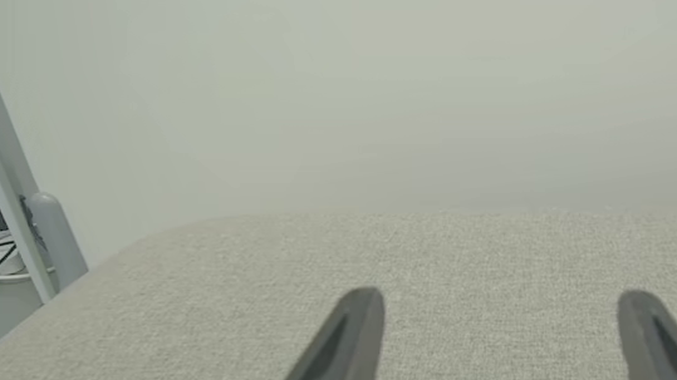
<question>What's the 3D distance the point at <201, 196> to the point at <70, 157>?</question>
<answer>18.4 cm</answer>
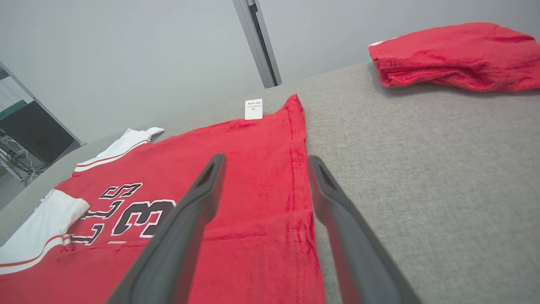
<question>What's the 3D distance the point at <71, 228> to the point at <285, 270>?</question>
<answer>28.0 cm</answer>
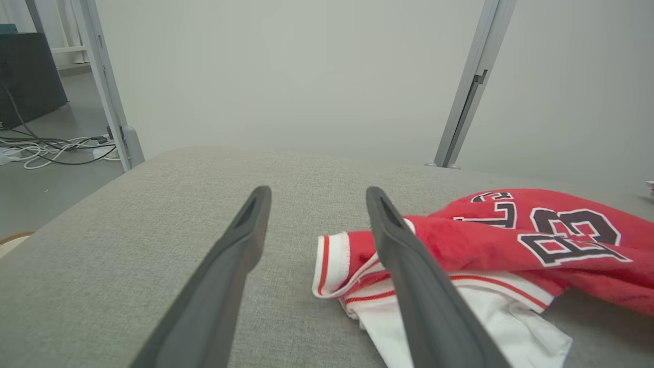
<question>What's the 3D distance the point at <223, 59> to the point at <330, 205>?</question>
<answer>58.7 cm</answer>
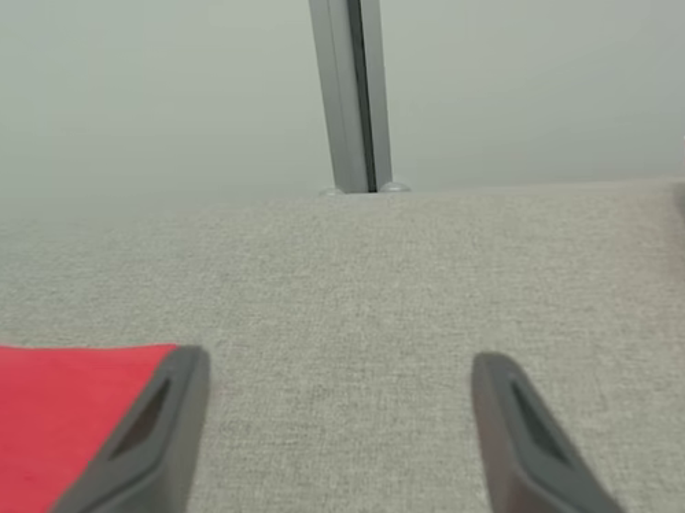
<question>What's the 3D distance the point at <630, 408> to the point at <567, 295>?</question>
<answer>7.4 cm</answer>
